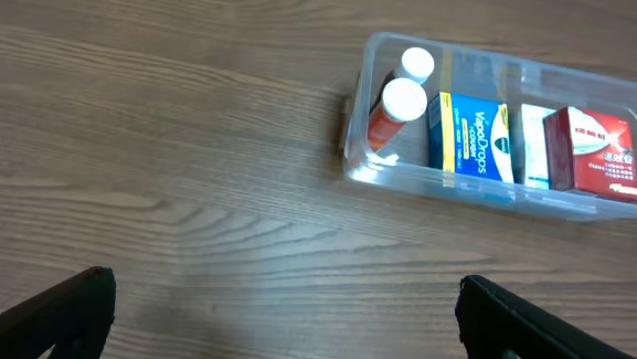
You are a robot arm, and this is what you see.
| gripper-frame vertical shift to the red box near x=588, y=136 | down 61mm |
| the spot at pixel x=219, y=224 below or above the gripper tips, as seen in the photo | above |
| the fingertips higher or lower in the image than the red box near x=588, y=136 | lower |
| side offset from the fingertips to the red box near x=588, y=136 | right 303mm |
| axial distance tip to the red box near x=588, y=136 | 259mm |
